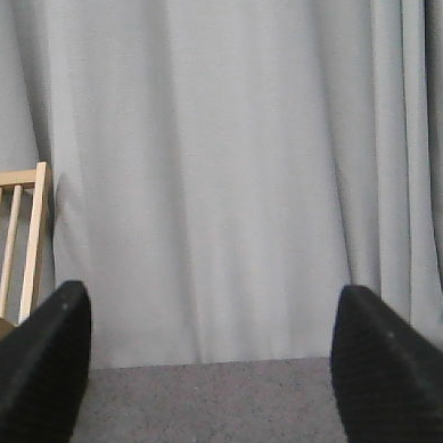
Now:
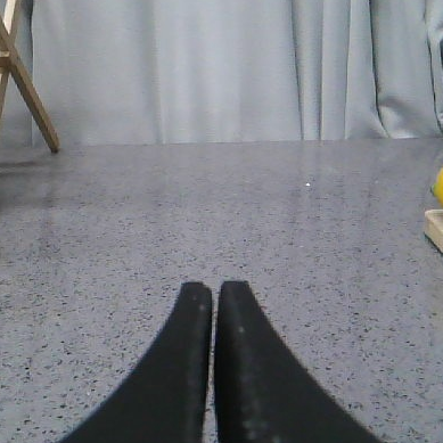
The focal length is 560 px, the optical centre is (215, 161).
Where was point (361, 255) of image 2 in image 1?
out of view
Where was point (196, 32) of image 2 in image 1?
[235, 241]
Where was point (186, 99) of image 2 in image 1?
[226, 312]
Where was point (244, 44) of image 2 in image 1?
[290, 258]
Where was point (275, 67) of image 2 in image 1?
[326, 280]
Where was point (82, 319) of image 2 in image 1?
out of view
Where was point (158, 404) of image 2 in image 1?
on the gripper
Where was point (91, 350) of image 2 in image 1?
out of view
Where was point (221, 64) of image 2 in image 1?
[265, 276]
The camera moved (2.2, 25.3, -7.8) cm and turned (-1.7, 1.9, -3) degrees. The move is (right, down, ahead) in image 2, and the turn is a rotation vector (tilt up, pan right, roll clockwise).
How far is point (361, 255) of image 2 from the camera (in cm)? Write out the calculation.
Match in image 1: out of view, so can't triangulate
Estimated depth ≈ 41.6 cm
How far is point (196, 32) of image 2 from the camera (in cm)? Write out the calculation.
Match in image 1: (235, 241)
Lens distortion: small
Corrected for the turn = (235, 241) rotated by (1.7, -1.9, 3) degrees = (213, 225)
Parallax in y = 225 - 32 = 193 px
Pixels from centre = 225 - 161 = 64 px
Depth = (focal length · move down - pixels from centre · move ahead) / parallax = (560 · 25.3 - 64 · (-7.8)) / 193 = (14168 - (-499.2)) / 193 = 14667.2 / 193 = 76.0 cm
